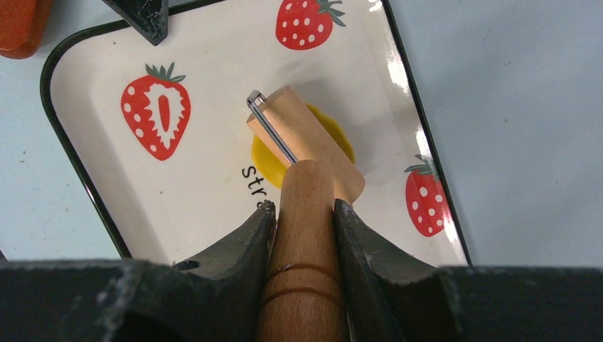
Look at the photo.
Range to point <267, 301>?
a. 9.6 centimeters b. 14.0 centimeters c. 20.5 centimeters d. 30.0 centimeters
a. 9.6 centimeters

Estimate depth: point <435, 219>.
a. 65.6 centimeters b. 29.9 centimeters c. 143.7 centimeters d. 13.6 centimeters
b. 29.9 centimeters

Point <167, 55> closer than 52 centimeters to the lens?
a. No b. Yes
b. Yes

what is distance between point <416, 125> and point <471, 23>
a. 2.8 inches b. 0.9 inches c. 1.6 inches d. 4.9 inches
d. 4.9 inches

